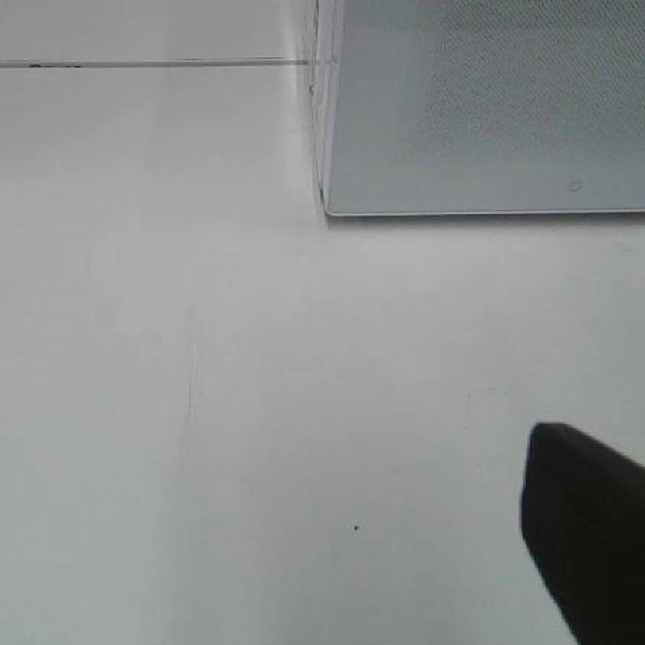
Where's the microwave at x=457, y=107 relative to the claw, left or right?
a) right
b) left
a) right
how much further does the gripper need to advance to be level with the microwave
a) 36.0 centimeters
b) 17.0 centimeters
a) 36.0 centimeters
